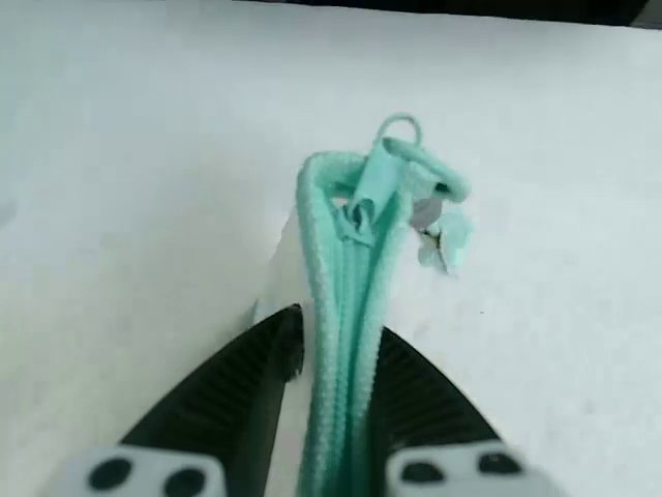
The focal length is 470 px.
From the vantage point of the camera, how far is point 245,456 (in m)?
0.09

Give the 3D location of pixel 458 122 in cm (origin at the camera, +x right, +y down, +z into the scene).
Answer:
(9.3, -8.2, 32.7)

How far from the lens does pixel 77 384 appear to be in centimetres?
31.1

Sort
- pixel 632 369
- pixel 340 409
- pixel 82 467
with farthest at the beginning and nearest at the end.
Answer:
1. pixel 632 369
2. pixel 340 409
3. pixel 82 467

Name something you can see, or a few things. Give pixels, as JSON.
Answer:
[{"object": "teal zip band", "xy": [348, 250]}]

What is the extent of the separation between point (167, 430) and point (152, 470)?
13 millimetres

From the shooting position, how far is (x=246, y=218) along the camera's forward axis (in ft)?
1.07

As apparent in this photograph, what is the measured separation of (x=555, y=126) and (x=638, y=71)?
7.1 cm

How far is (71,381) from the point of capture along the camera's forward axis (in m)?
0.31

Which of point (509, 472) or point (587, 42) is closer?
point (509, 472)

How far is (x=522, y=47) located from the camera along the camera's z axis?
13.21 inches

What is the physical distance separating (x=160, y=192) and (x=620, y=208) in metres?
0.31

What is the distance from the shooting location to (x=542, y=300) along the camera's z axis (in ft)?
0.95

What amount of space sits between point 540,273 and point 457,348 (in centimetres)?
7.0

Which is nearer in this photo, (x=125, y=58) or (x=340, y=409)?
(x=340, y=409)

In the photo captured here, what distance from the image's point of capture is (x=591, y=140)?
31.3 cm

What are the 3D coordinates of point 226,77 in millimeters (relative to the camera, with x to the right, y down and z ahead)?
(-76, -126, 361)

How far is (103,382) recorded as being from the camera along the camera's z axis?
1.012ft
